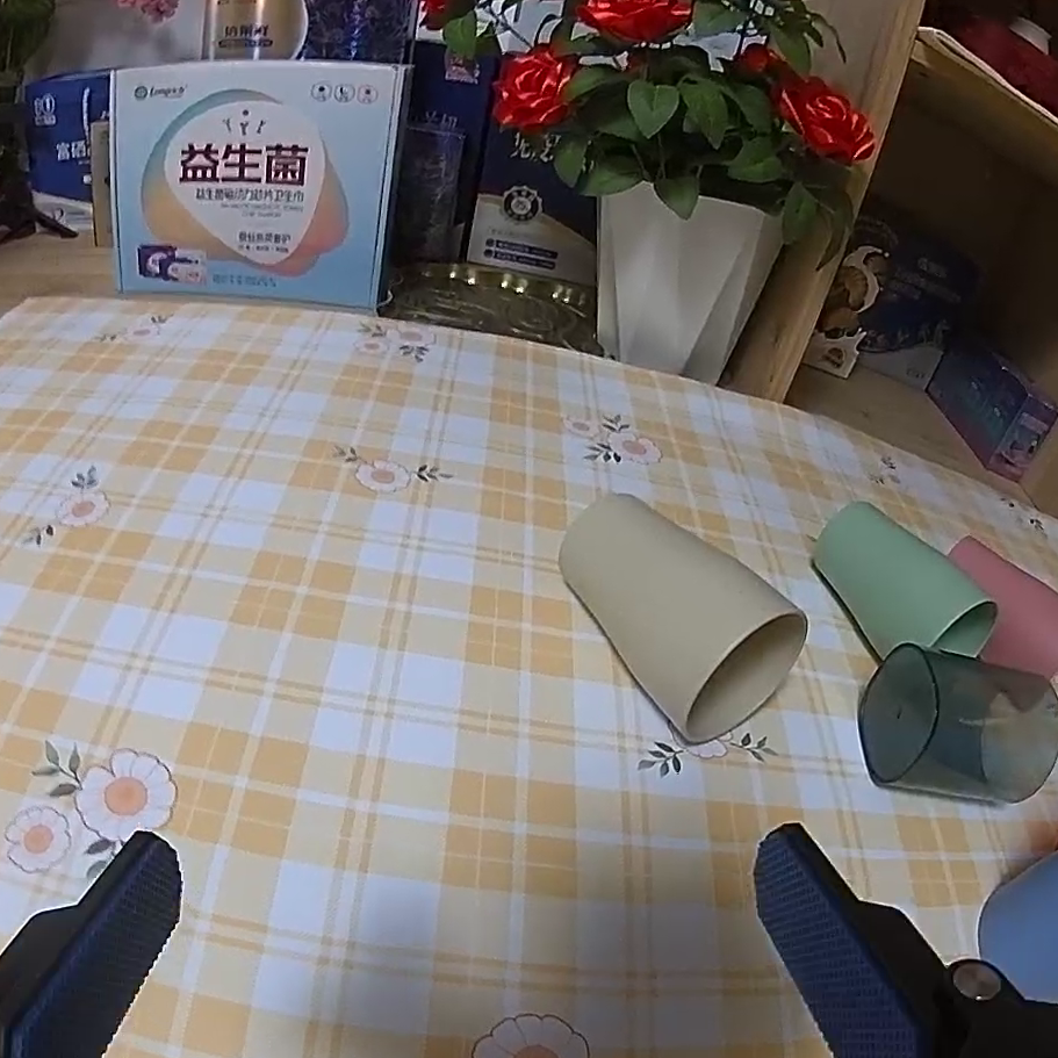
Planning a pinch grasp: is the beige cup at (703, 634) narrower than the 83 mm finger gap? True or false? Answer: true
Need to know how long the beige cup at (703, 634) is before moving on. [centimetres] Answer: 12.1 cm
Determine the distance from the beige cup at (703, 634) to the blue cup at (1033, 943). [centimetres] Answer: 21.0 cm
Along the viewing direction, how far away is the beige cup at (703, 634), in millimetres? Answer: 262 mm
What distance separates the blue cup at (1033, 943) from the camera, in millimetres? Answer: 212 mm
